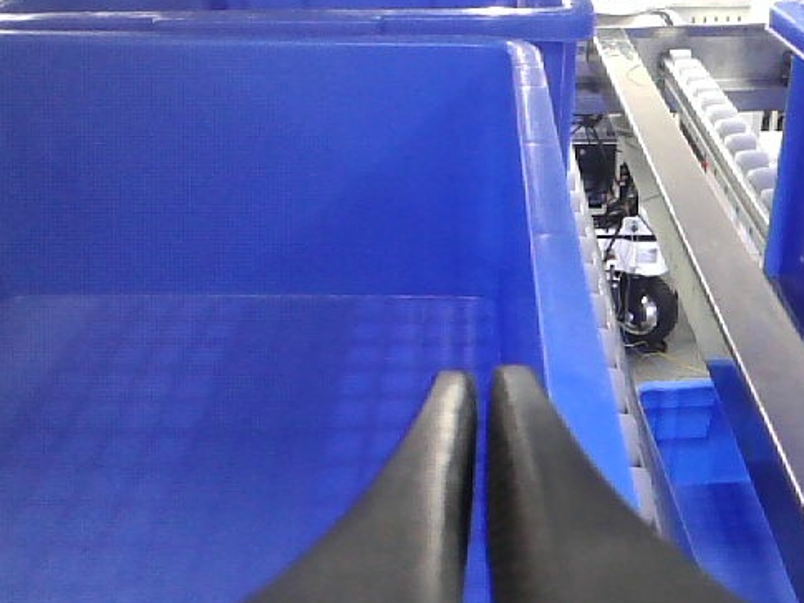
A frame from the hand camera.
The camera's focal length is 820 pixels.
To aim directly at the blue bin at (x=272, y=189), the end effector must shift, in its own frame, down.
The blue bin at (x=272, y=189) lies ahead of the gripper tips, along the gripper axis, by 32.7 cm.
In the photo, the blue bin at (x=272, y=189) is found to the left of the gripper.
